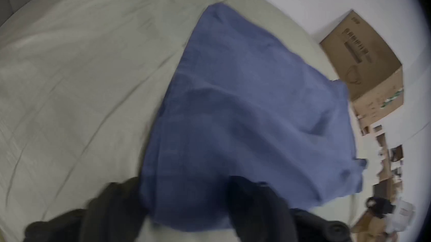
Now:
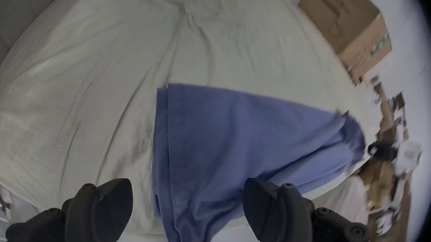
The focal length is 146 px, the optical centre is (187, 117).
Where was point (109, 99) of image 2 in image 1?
[78, 105]
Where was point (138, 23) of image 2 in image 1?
[150, 15]
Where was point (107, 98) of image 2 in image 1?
[76, 102]
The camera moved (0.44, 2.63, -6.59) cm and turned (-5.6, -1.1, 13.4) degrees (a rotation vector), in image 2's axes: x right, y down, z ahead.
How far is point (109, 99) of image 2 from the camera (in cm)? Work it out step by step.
Match in image 1: (78, 105)
Lens distortion: too large to triangulate
Estimated depth ≈ 17.8 cm
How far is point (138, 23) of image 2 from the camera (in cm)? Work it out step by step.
Match in image 1: (150, 15)
Lens distortion: too large to triangulate
Estimated depth ≈ 24.4 cm
